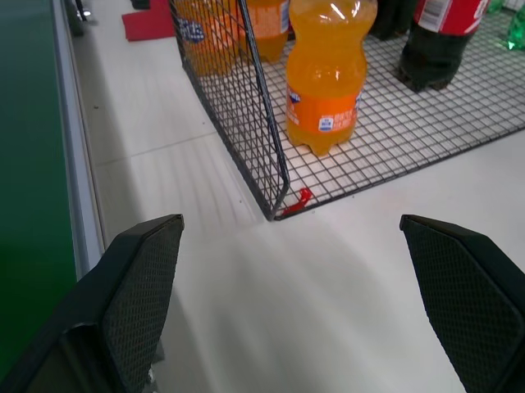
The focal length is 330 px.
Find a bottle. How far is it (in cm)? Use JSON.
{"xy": [326, 60], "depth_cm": 22.6}
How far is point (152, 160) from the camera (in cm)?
29.3
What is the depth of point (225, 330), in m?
0.20
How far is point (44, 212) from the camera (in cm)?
16.7
